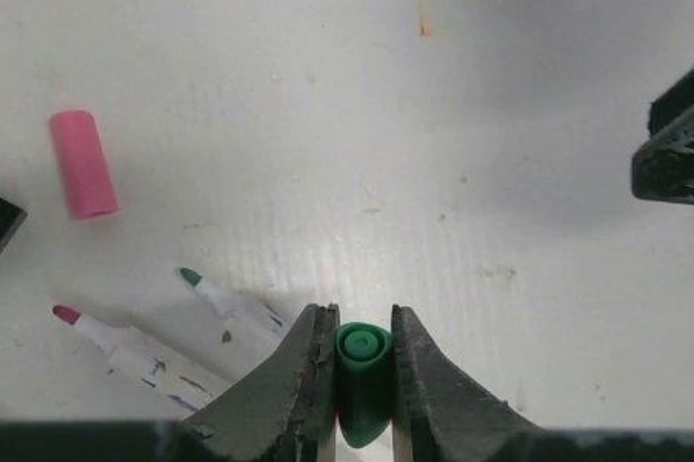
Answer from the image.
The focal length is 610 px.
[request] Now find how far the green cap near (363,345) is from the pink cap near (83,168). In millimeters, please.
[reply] Around 105 millimeters.
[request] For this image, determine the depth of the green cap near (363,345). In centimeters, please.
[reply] 12.1 centimeters from the camera.
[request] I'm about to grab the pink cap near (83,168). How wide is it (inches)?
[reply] 0.5 inches wide.
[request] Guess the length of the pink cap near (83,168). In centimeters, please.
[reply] It measures roughly 3.1 centimeters.
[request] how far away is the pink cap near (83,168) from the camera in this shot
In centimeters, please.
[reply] Approximately 17.3 centimeters.
